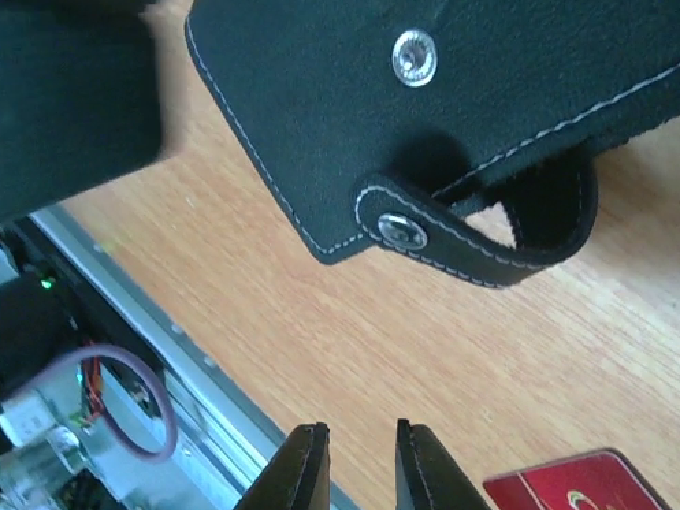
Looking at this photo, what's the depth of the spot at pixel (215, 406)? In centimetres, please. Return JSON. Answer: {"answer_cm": 29.8}
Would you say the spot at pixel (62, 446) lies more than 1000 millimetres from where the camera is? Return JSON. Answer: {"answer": false}
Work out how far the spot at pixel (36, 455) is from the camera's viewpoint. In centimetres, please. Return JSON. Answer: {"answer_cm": 71.2}
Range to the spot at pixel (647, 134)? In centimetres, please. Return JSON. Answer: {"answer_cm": 8.7}
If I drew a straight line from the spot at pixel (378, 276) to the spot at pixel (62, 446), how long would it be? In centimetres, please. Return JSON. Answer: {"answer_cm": 71.9}
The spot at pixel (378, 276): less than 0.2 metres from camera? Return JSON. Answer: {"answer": true}
